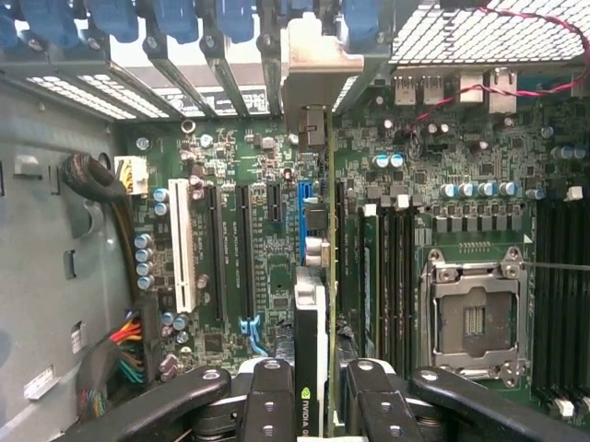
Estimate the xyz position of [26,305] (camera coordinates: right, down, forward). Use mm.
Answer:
(-114, 34, 152)

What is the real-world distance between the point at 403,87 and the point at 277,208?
10.8 centimetres

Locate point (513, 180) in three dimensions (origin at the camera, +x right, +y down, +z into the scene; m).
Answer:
(0.150, -0.031, 0.246)

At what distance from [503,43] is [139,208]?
228mm

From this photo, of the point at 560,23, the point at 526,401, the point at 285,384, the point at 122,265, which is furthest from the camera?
the point at 526,401

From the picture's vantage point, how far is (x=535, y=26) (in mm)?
156

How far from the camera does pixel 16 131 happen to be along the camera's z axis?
149 millimetres

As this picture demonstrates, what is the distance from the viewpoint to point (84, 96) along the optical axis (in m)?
0.170

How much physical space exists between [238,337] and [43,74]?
18.5 cm

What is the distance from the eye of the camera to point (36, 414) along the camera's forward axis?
0.154 meters

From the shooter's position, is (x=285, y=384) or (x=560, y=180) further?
(x=560, y=180)

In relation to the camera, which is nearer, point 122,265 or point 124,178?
point 124,178

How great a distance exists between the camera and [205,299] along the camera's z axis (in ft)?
0.808

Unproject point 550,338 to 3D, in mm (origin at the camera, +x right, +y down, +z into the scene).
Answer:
(182, 80, 254)

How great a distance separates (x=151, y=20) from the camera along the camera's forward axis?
0.124 metres

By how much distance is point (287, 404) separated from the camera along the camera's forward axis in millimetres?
86

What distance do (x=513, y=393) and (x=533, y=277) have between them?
3.41 inches

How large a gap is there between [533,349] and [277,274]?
0.624 ft

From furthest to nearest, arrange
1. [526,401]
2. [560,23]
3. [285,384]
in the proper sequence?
1. [526,401]
2. [560,23]
3. [285,384]

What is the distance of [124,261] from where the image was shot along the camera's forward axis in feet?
0.790

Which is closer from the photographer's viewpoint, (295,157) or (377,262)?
(377,262)

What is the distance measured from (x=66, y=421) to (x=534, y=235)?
0.984 ft

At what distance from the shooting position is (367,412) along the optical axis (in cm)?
8.2
